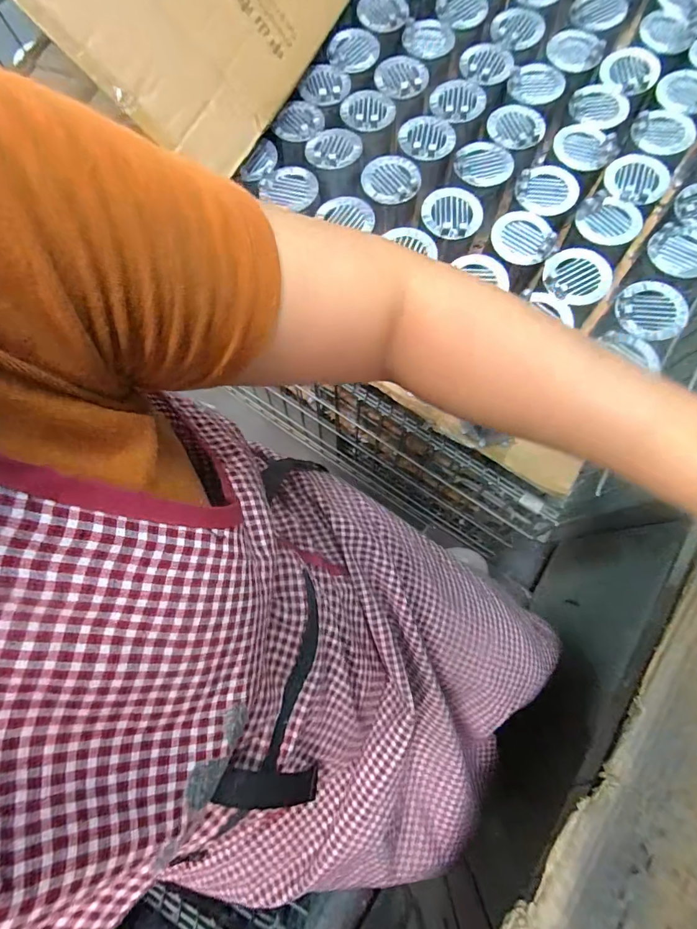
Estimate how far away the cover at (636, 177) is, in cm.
59.9
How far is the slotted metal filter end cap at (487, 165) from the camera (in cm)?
62.6
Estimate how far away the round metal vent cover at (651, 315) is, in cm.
54.7
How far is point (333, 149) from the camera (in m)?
0.644
